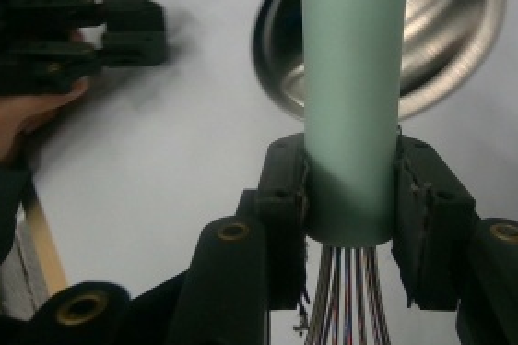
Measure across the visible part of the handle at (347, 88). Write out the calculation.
True size ≈ 2.1 cm
Edge pixels: (305, 88), (399, 88)
Apparent size = 399 - 305 = 94 px
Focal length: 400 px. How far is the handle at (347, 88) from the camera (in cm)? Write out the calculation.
Depth = focal length × true size / apparent size = 400 × 2.1 / 94 = 8.9 cm
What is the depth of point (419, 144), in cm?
10.1
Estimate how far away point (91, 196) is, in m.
0.270
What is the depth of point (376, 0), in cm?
8.2
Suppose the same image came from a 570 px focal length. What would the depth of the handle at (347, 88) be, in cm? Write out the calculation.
Depth = focal length × true size / apparent size = 570 × 2.1 / 94 = 12.7 cm
